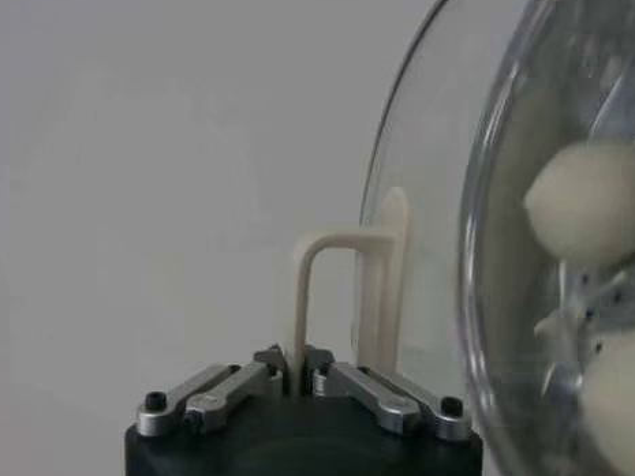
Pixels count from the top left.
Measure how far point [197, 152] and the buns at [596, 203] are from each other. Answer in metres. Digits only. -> 0.358
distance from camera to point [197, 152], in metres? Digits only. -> 0.475
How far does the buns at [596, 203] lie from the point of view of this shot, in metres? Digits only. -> 0.275
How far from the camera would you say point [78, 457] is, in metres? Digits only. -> 0.493
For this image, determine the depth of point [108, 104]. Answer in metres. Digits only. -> 0.464
